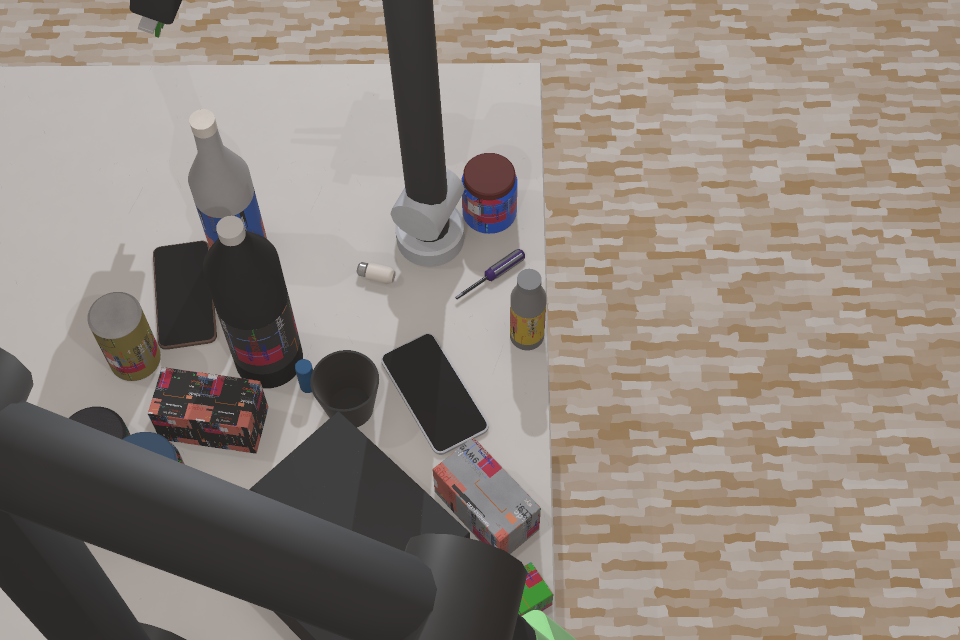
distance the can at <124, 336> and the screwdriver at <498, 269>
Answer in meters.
Approx. 0.49 m.

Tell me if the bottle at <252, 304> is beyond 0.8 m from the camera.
Yes.

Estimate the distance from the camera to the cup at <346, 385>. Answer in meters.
Approx. 1.81 m.

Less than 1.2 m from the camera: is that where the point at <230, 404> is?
No.

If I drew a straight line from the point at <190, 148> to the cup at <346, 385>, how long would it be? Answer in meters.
Approx. 0.45 m.

